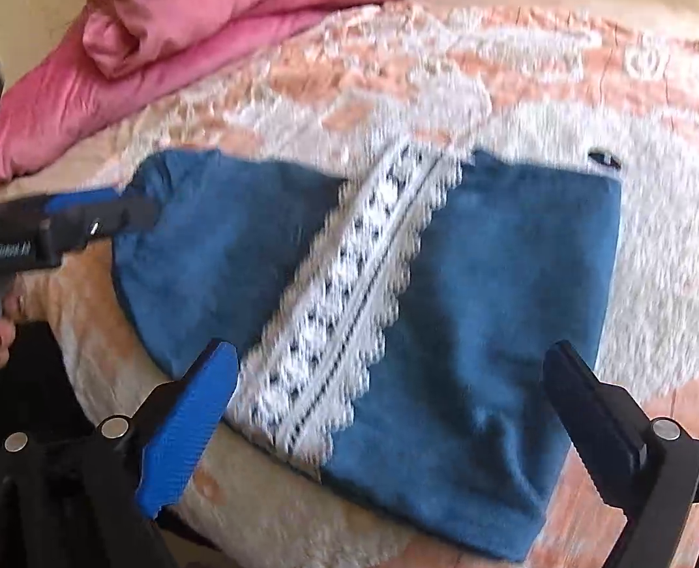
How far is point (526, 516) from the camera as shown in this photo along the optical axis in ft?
0.43

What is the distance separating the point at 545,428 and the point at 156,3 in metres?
0.64

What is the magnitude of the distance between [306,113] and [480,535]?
397 millimetres

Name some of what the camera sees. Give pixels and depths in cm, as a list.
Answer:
- pants [460, 303]: 19.0 cm

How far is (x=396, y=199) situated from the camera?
23.1 centimetres

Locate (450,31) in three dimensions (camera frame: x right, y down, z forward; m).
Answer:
(0.139, -0.360, 0.477)

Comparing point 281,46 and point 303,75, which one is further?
point 281,46

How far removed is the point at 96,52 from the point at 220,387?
0.63 meters

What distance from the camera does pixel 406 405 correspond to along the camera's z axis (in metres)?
0.18

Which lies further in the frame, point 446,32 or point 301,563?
point 446,32

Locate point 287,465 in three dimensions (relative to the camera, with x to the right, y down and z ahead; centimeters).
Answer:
(-3.4, 9.6, 19.4)

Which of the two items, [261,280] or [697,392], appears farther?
[261,280]

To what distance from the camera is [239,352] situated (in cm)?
22.5

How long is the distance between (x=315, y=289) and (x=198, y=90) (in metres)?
0.47

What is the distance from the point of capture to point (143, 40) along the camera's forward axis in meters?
0.44

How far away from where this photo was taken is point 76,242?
0.15m

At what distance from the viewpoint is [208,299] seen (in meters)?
0.25

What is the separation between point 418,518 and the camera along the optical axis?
144 millimetres
